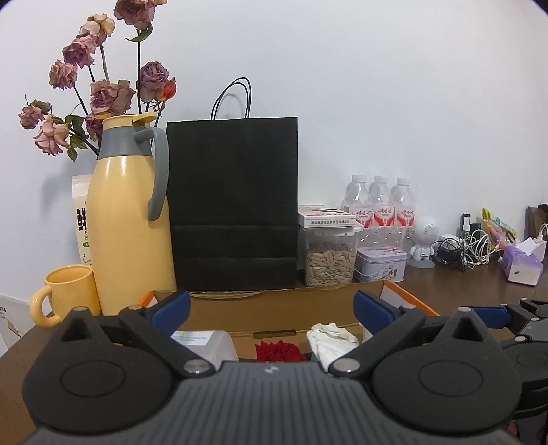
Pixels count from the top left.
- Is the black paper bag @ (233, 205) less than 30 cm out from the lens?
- Nope.
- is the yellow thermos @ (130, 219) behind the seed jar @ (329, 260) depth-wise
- Nope.
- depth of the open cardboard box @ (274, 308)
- Around 32.8 cm.
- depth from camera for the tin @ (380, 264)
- Maybe 49.2 cm.
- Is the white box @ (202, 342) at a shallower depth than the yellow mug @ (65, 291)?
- Yep.
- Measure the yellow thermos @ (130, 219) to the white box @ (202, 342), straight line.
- roughly 22.2 cm
